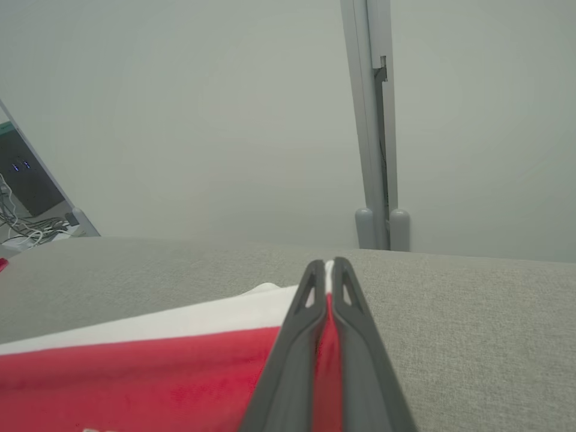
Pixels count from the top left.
(1) need distance point [452, 80] to point [460, 26]
I need it in mm.
Solution: 66 millimetres
(2) In terms of distance from the camera, does point [353, 105] exceed point [452, 80]?
Solution: Yep
(3) depth of point [460, 26]
I need it in mm.
Solution: 385 millimetres
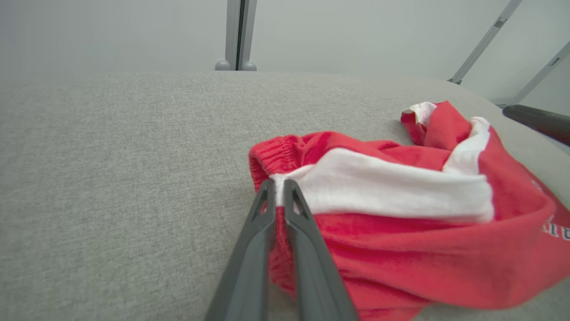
(4) need distance point [77, 252] to point [530, 153]
I need it in mm.
Solution: 539 millimetres
(5) In terms of distance from the camera, does point [77, 252] exceed point [86, 29]?
Solution: Nope
(6) depth of point [86, 286]
I need it in mm.
Solution: 91 millimetres
